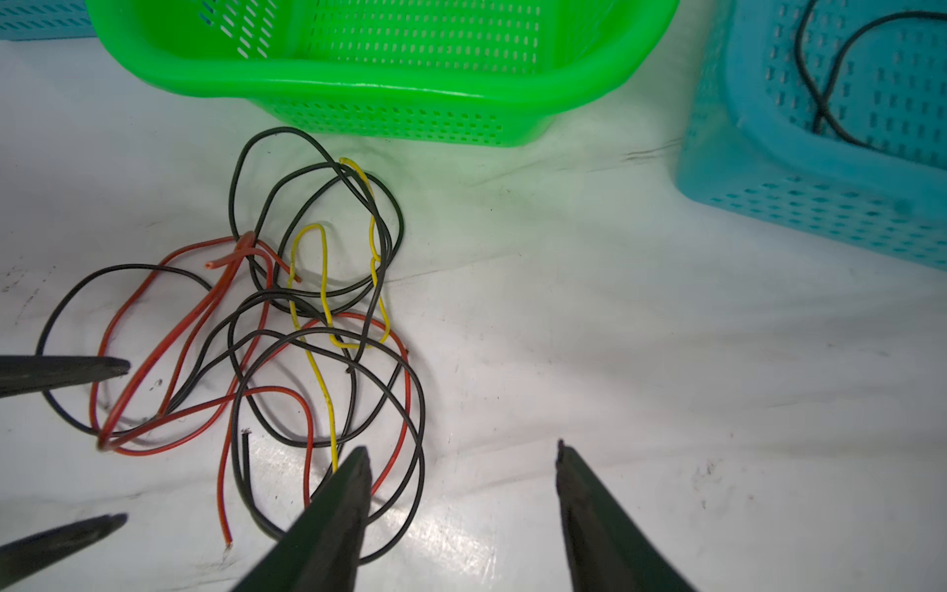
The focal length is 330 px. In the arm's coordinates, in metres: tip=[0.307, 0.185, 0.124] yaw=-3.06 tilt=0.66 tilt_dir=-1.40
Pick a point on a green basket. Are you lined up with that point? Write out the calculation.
Green basket: pixel (550, 56)
Going straight down, the gripper lands at: (477, 409)
Error right in the picture ~ 0.050 m
Error up in the picture ~ 0.217 m
Picture right, in the arm's axes = (cos(yaw), sin(yaw)) = (cos(-3.06), sin(-3.06)) = (-0.997, -0.082)
Picture up, in the arm's axes = (-sin(yaw), cos(yaw)) = (0.082, -0.997)
Move = error right * picture right + error up * picture up = 0.050 * (-0.997, -0.082) + 0.217 * (0.082, -0.997) = (-0.032, -0.220) m
New position = tip + move = (0.307, 0.185) + (-0.032, -0.220) = (0.275, -0.035) m
Distance to move = sqrt((-0.032)**2 + (-0.220)**2) = 0.222 m
Lined up (within 0.02 m)? 0.222 >= 0.02, so no
